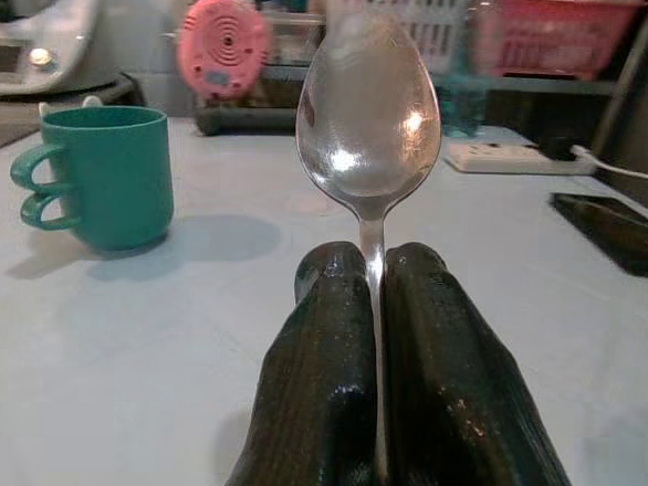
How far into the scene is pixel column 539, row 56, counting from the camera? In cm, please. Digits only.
73.8
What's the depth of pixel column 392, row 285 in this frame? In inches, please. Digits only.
3.4
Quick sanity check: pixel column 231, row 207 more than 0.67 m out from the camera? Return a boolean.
false
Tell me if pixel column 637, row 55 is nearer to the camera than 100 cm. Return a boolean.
true
